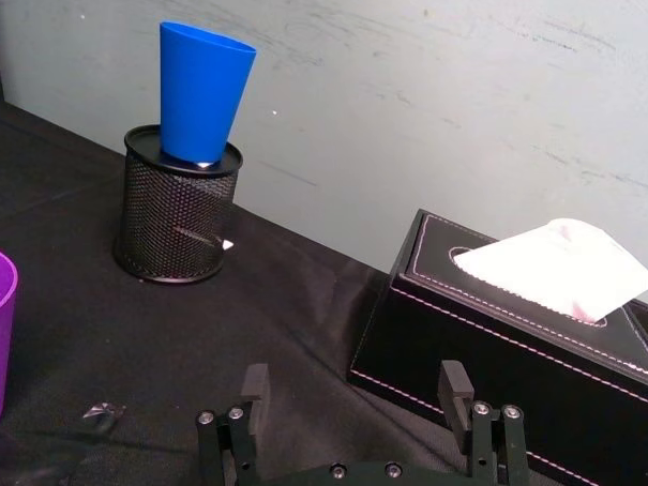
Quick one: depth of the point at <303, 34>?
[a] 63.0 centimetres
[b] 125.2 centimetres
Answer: a
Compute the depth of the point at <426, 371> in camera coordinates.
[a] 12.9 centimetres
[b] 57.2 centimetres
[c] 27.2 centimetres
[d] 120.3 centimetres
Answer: c
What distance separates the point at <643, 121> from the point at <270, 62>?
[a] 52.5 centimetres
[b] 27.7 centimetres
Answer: a
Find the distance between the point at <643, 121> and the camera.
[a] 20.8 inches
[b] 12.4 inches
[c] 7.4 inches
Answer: a
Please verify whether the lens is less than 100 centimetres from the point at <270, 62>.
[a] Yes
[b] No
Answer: a
